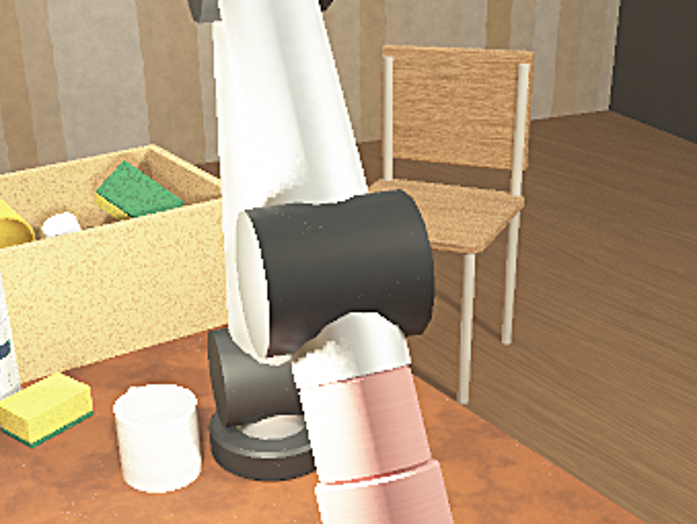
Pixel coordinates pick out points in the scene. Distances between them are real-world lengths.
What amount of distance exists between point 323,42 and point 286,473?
44.0 centimetres

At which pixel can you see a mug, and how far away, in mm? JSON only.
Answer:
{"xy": [159, 446], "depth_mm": 940}

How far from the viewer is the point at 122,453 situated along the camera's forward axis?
96.1 cm

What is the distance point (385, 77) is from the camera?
285.2cm

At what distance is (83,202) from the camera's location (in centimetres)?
144.1

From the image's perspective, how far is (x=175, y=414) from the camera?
1.014 metres

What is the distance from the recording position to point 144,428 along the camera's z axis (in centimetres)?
93.1

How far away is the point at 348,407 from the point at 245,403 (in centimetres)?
34.5

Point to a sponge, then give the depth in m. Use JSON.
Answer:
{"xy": [134, 194], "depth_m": 1.288}

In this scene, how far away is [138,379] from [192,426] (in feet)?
0.763

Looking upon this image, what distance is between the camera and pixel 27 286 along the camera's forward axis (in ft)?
3.699

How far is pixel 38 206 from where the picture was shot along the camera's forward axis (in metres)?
1.402

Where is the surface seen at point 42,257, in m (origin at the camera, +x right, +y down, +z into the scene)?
(-0.356, -0.006, 1.127)

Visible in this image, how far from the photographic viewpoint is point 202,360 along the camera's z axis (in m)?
1.212

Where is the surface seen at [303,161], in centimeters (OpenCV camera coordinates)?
(-3.0, -6.7, 66.4)

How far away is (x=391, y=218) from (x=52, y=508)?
20.02 inches
